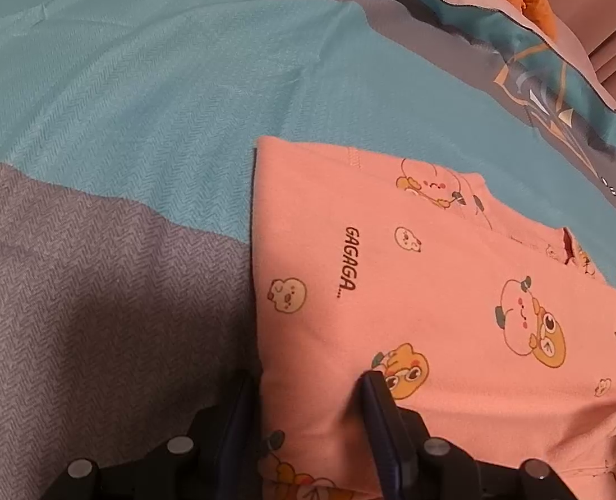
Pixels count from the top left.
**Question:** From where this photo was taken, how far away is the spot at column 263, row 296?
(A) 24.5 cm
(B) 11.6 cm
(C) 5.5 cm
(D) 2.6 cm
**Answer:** B

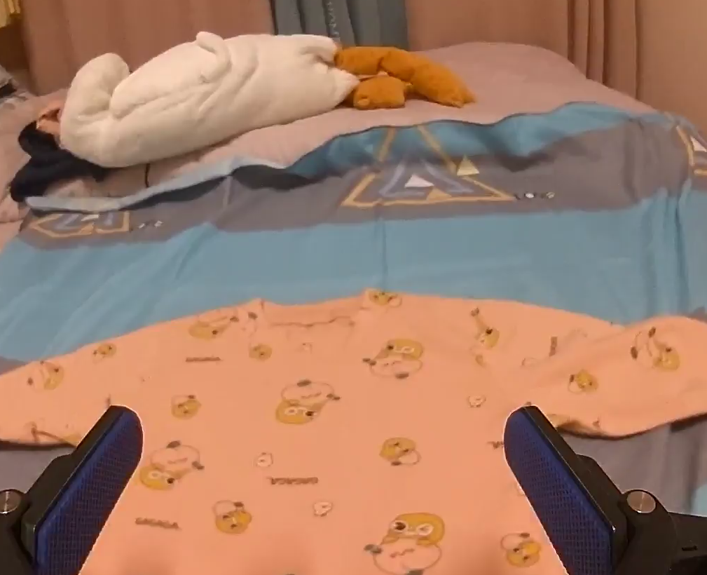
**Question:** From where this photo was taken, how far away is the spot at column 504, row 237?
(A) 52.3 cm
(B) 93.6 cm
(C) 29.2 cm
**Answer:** A

